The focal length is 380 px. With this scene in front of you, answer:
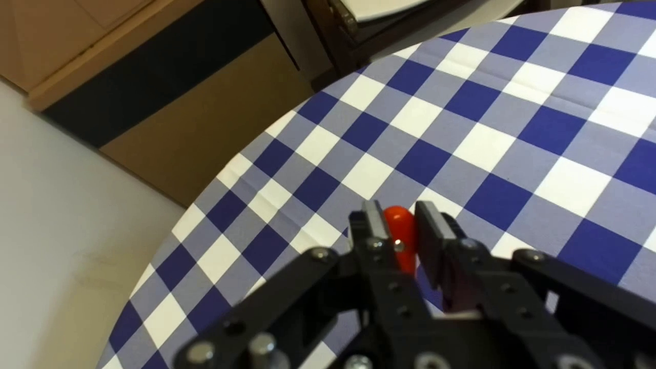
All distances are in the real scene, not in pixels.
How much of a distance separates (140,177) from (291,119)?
77.0cm

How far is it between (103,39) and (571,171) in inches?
36.35

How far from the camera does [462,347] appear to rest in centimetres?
7.7

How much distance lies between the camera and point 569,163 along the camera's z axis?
33.7cm

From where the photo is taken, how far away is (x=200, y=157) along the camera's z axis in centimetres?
110.8

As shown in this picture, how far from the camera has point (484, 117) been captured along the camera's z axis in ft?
1.299

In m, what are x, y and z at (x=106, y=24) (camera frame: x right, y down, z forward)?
(-0.474, -0.346, 0.811)

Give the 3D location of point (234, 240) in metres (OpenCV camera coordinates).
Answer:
(-0.111, 0.067, 0.451)

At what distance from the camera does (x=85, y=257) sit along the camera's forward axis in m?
0.768

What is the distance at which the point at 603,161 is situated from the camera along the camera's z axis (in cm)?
32.7

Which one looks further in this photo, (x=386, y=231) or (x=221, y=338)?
(x=386, y=231)

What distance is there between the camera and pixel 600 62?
37.2 centimetres

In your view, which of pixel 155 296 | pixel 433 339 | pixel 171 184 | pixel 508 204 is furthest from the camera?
pixel 171 184

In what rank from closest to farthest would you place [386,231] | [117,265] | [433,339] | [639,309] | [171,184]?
1. [433,339]
2. [639,309]
3. [386,231]
4. [117,265]
5. [171,184]

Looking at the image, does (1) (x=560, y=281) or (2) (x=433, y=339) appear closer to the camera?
(2) (x=433, y=339)

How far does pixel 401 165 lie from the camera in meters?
0.408

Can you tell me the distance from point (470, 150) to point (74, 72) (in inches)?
33.82

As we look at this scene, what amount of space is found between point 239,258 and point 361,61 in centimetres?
66.0

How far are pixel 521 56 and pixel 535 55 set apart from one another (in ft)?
0.045

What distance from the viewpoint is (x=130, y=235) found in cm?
92.5

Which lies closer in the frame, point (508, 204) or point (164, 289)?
point (508, 204)

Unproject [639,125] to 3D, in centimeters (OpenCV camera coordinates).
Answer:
(27.3, -5.2, 33.0)

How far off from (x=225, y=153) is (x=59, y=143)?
0.404 meters
